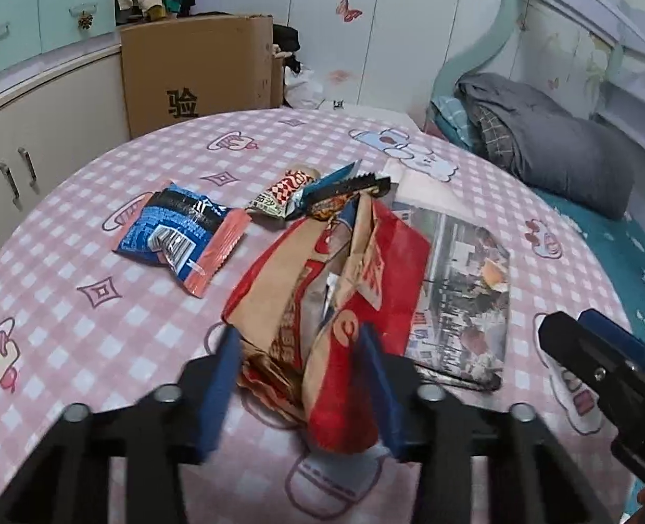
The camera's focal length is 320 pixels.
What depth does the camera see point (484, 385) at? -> About 5.7 in.
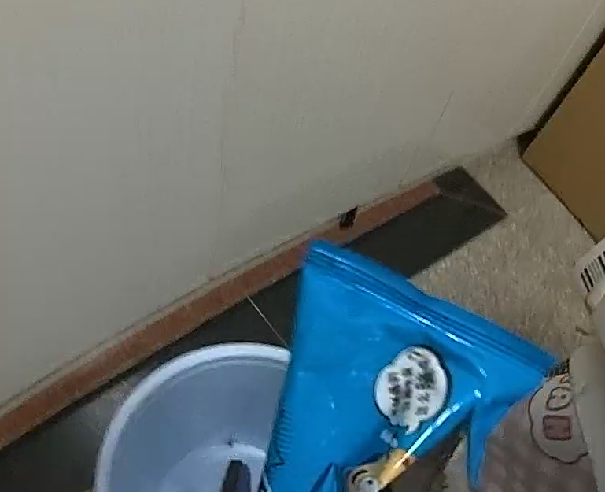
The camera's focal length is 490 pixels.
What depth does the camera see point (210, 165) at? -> About 18.3 in.
